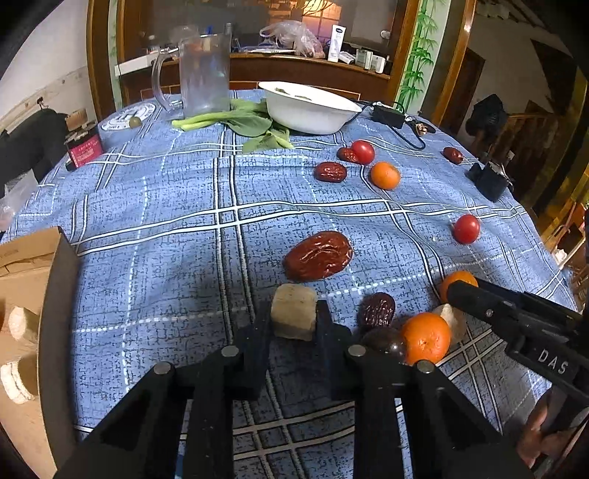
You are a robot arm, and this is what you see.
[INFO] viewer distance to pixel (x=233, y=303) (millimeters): 131
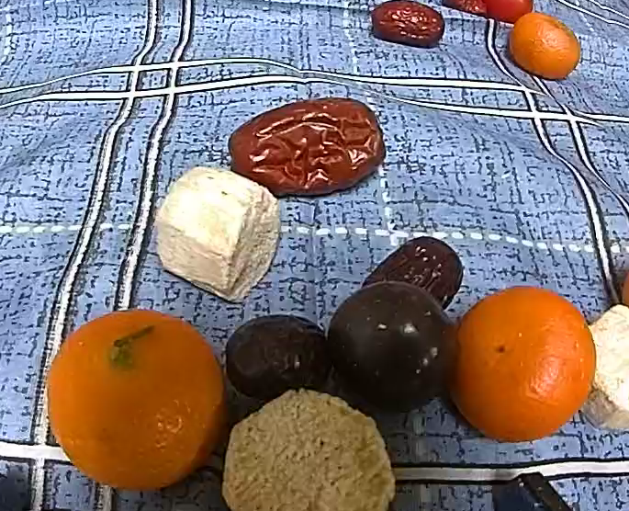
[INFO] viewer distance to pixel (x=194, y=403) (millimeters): 96
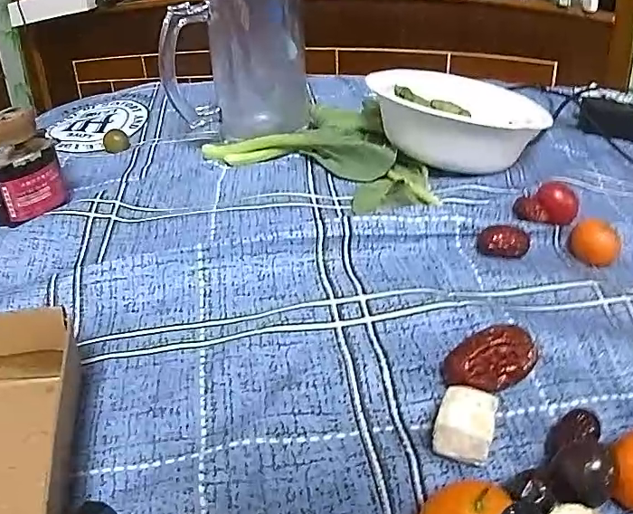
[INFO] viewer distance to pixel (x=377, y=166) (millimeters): 418
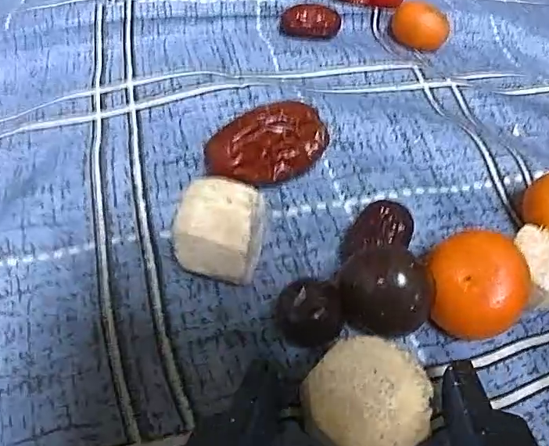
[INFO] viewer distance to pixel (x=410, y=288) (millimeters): 125
